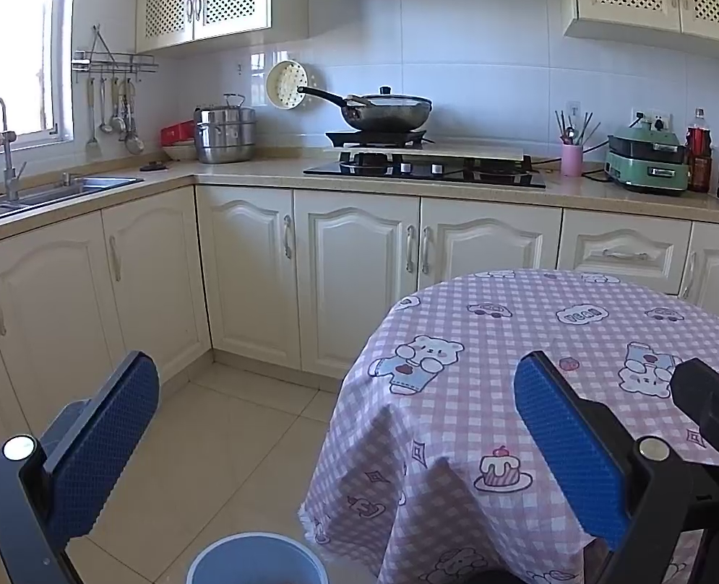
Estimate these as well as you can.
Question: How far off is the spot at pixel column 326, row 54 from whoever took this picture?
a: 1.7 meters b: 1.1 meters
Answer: a

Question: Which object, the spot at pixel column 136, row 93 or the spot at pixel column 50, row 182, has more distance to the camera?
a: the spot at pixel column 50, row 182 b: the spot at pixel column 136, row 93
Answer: b

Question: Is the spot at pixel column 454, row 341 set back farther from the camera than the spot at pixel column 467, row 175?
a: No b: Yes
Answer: a

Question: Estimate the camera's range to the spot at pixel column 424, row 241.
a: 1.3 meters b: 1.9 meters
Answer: a

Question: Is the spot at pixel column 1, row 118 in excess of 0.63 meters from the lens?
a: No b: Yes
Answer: b

